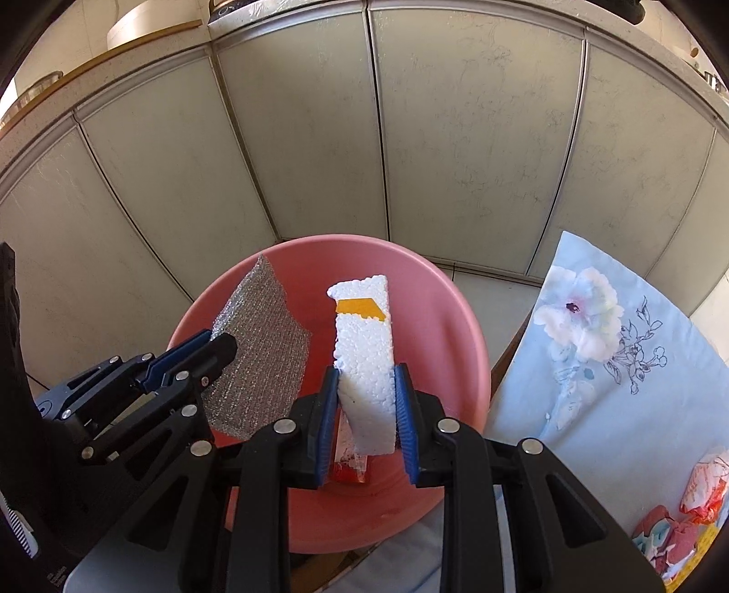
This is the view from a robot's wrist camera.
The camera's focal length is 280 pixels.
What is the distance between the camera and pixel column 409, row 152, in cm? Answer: 54 cm
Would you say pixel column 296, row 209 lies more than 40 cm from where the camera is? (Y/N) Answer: Y
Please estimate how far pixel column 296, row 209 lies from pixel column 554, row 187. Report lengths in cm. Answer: 68 cm
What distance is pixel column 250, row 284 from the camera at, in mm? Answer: 189 mm
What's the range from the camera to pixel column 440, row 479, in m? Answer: 0.07 m
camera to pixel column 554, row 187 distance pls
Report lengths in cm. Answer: 47 cm
